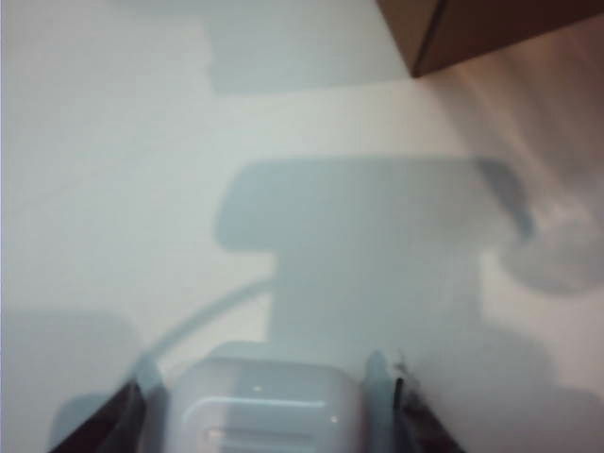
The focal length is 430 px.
Looking at point (441, 433) and point (6, 206), what sits nearer the lens is point (441, 433).
The z-distance from the camera to point (446, 321) is 10.9 centimetres.
The segment joining point (441, 433) and point (446, 321) has a length of 3.3 centimetres.
